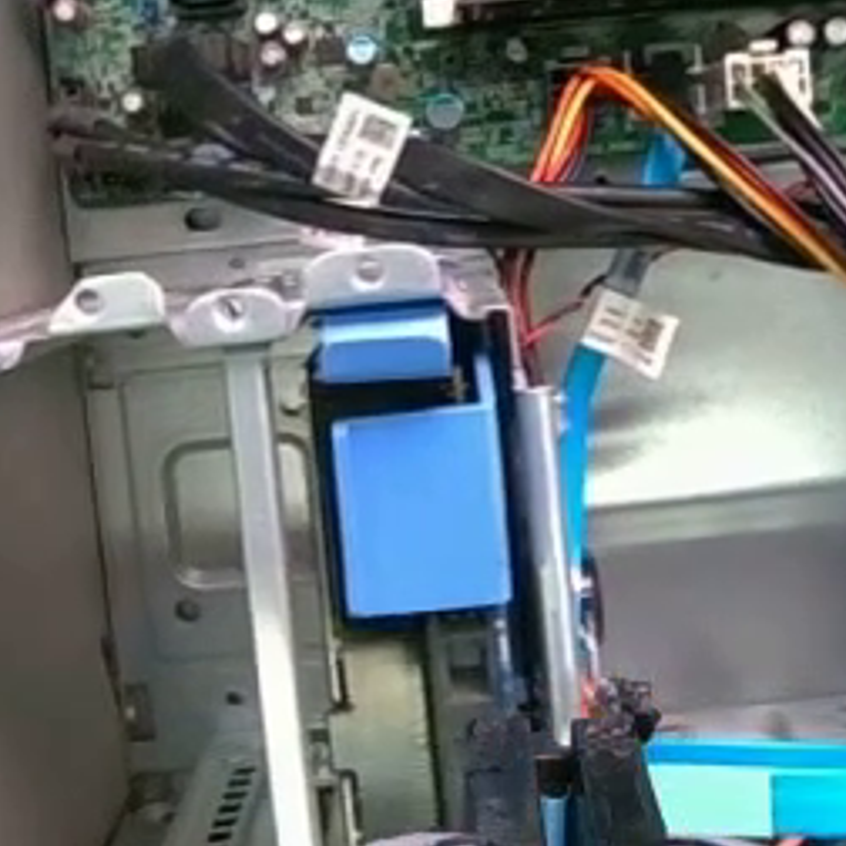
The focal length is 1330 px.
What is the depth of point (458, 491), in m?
0.172
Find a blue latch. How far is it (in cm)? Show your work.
Pixel: (723, 787)
Opposite edges: (815, 743), (815, 837)
Span in the image = 837 - 743 = 94 px
Real span ~ 1.3 cm
Distance = focal length * real span / span in the image = 1330 * 1.3 / 94 = 18.4 cm
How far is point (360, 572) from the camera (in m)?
0.170
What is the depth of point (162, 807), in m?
0.314
